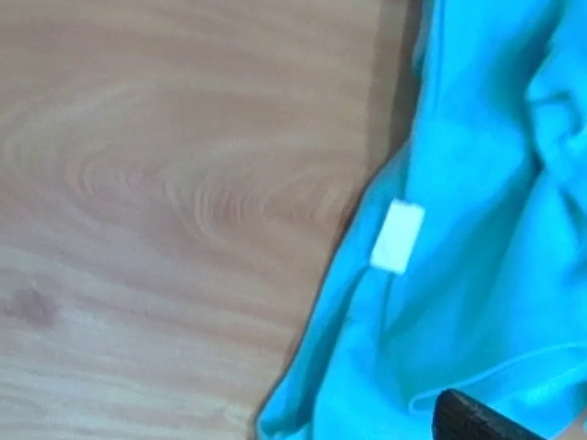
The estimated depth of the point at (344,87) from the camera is thirty-three centimetres.
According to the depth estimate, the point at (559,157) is thirty-five centimetres from the camera.
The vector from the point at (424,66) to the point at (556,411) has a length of sixteen centimetres.
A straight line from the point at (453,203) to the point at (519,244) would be three centimetres long.
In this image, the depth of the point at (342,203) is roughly thirty-four centimetres.
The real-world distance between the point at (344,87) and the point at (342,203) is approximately four centimetres.
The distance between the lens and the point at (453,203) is thirty-four centimetres.
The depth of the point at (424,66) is thirty-four centimetres.
